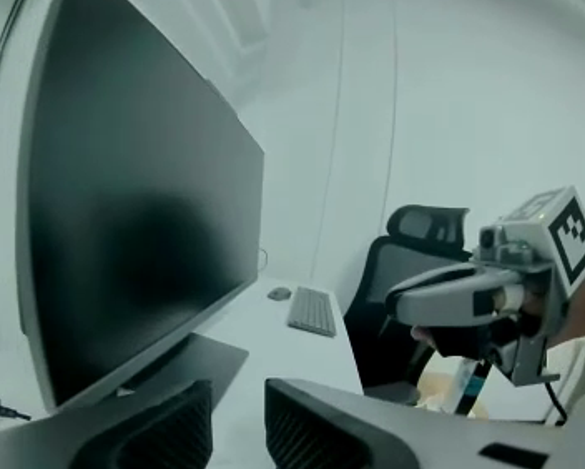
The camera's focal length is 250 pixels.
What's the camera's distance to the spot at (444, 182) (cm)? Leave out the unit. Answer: 129.1
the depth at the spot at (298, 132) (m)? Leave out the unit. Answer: 1.336
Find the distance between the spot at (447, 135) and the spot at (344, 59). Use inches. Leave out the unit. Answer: 27.7
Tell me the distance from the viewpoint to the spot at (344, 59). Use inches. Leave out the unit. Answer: 52.2
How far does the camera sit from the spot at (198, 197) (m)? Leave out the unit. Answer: 0.293
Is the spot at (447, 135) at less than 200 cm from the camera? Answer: yep
